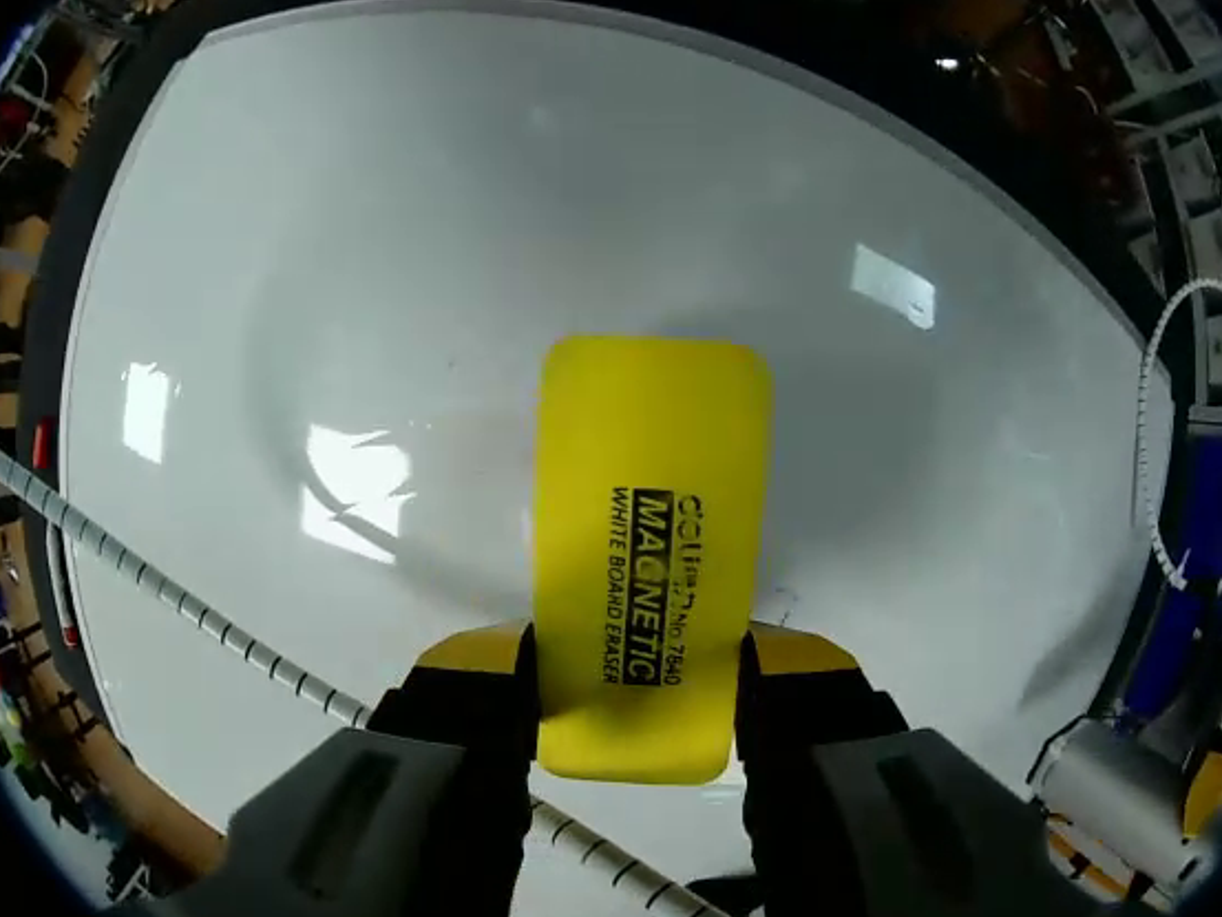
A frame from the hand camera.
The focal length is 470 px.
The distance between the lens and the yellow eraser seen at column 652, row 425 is 8.9 centimeters.
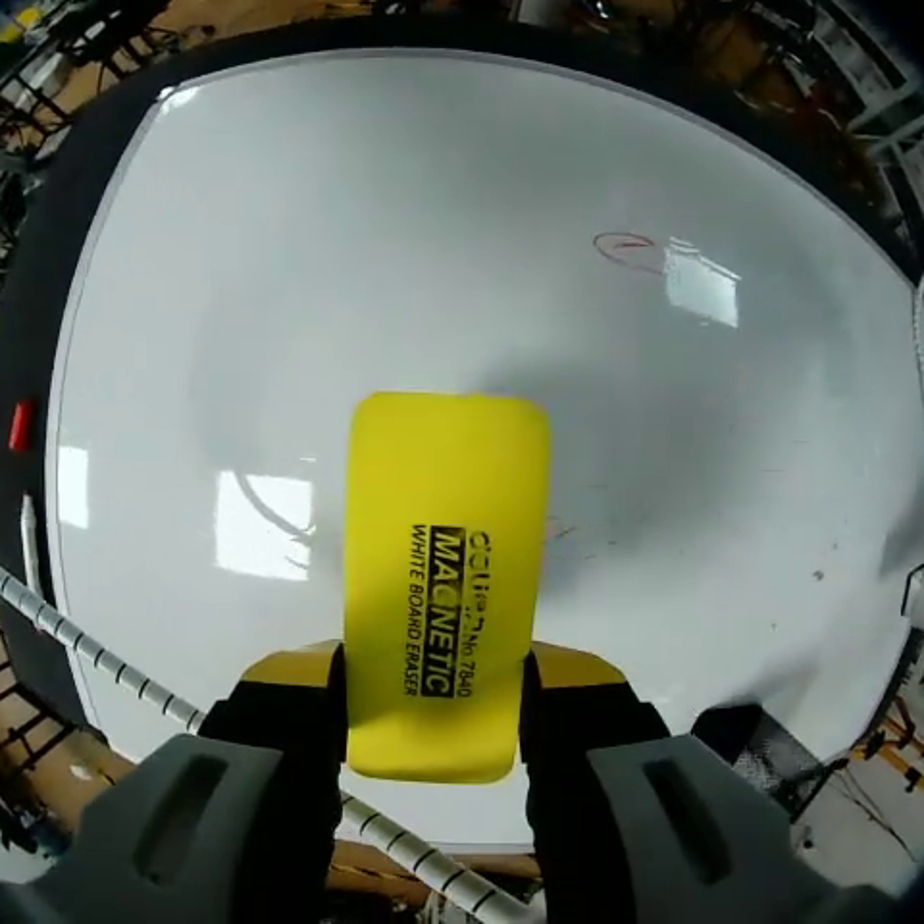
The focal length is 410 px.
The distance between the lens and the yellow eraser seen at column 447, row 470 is 8.9 centimeters.
